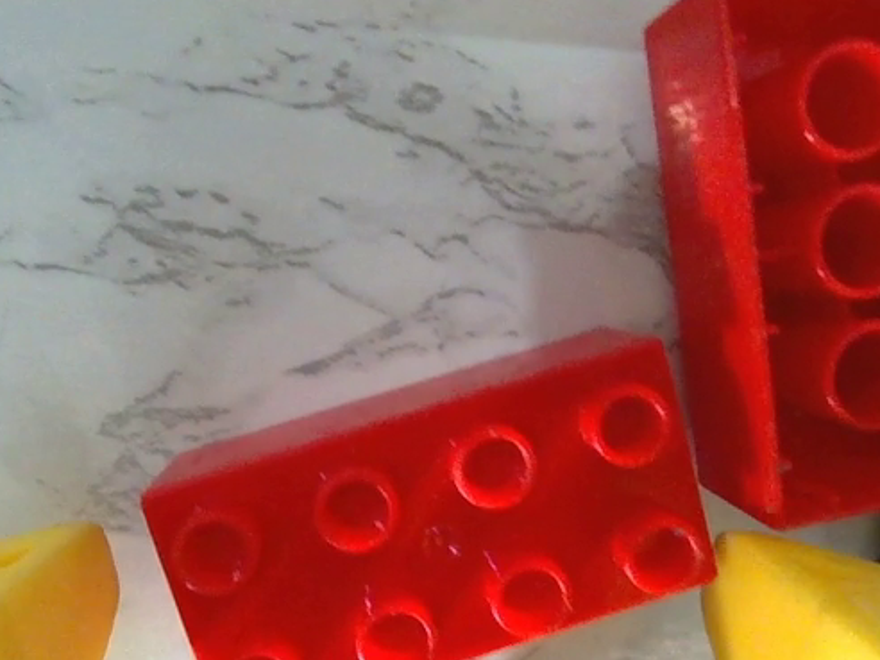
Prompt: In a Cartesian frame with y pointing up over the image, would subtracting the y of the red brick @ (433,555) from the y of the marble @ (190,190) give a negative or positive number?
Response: positive

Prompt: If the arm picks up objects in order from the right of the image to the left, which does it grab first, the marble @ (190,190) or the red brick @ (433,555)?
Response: the red brick

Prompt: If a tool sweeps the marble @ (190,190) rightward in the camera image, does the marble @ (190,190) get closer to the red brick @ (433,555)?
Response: yes

